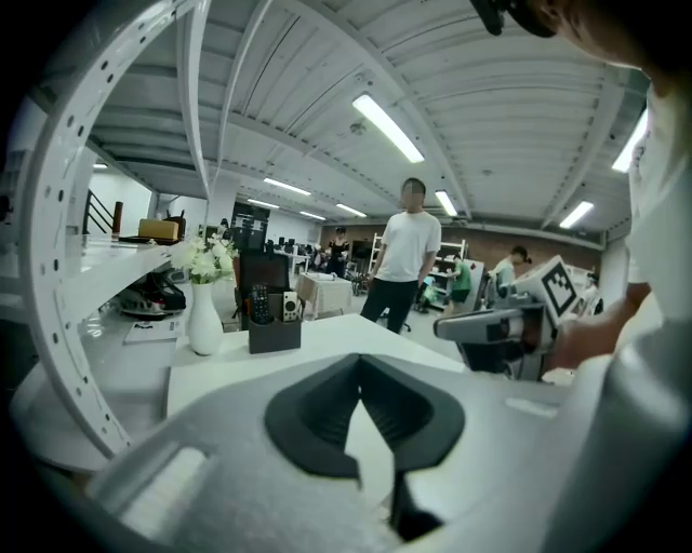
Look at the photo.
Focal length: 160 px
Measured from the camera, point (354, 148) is two hundred thirty-eight centimetres away.
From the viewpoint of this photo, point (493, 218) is three hundred forty-eight centimetres away.
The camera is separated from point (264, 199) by four hundred sixty centimetres.
